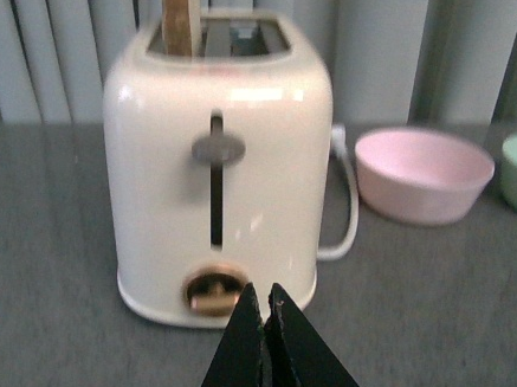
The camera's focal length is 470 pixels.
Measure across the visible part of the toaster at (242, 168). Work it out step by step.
True size ≈ 11.9 cm
Edges: (108, 168), (327, 168)
Size in the image = 327 − 108 = 219 px
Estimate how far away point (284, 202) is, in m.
0.250
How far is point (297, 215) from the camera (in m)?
0.257
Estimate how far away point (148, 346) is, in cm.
29.0
